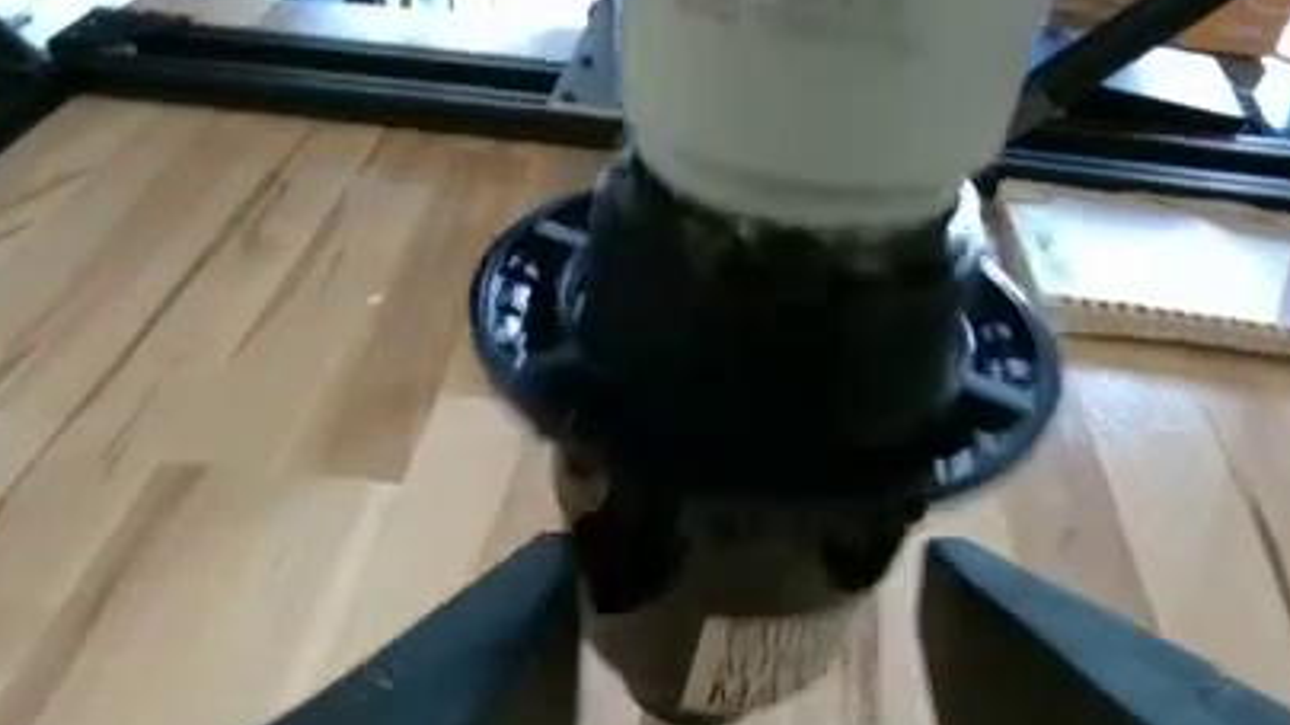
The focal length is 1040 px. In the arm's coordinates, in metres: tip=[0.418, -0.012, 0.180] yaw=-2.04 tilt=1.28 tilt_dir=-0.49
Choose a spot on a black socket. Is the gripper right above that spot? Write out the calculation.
Black socket: at (767, 429)
Where the gripper would land: (727, 584)
Gap right in the image ≈ -0.001 m
Gap up in the image ≈ -0.013 m, ignoring height (the point only appears above the landing spot because of the viewpoint)
Image right, in the arm's axes = (cos(yaw), sin(yaw)) = (cos(-2.04), sin(-2.04)) = (-0.452, -0.892)
Image up, in the arm's axes = (-sin(yaw), cos(yaw)) = (0.892, -0.452)
Move = gap right × image right + gap up × image up = -0.001 × (-0.452, -0.892) + (-0.013) × (0.892, -0.452) = (-0.011, 0.007) m
Target = tip + move = (0.418, -0.012) + (-0.011, 0.007) = (0.407, -0.005) m
Distance to move = √((-0.011)² + 0.007²) = 0.013 m
Lined up (within 0.02 m)? 0.013 < 0.02, so yes
